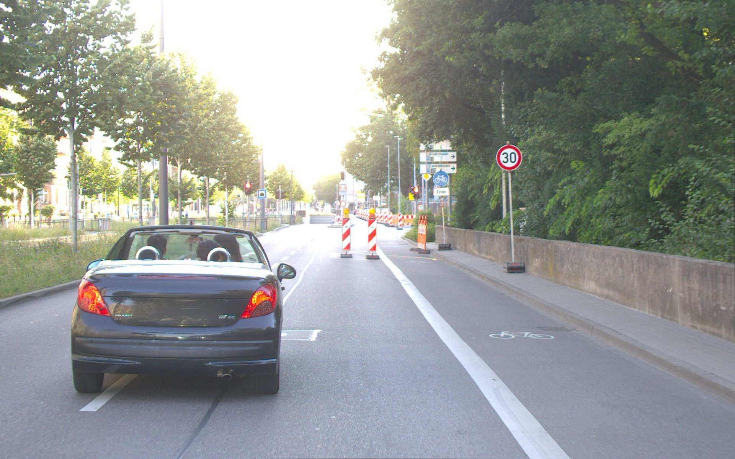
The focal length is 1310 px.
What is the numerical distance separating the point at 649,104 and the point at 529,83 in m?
10.5

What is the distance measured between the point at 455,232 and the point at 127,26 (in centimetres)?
2593

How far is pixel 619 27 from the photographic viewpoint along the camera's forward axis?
27289 mm

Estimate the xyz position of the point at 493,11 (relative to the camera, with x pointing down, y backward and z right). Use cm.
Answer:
(-574, -3553, 349)

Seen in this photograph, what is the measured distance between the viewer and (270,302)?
33.4 feet

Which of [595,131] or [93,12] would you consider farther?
[93,12]

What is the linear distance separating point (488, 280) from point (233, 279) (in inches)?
758

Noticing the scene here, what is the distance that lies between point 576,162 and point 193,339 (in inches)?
873

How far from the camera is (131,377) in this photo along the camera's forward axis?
9.70 metres

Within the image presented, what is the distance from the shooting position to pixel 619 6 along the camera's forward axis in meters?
28.3

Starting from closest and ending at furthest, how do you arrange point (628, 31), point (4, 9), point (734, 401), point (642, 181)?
point (734, 401)
point (4, 9)
point (642, 181)
point (628, 31)

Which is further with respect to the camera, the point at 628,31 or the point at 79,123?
the point at 79,123

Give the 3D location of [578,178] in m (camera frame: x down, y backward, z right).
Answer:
(-0.92, -26.10, 4.25)

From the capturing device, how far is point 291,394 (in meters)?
10.7

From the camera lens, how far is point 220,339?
977 centimetres

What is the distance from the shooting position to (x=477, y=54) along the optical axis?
113ft

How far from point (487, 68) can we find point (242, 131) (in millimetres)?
21155

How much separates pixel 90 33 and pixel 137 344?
857 inches

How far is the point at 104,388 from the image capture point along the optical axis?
10346 millimetres

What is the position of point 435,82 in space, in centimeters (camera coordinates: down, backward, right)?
(-462, -4280, 229)

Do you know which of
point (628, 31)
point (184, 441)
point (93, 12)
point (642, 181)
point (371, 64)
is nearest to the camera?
point (184, 441)

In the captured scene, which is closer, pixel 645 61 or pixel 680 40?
pixel 680 40

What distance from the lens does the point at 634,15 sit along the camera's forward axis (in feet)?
75.1
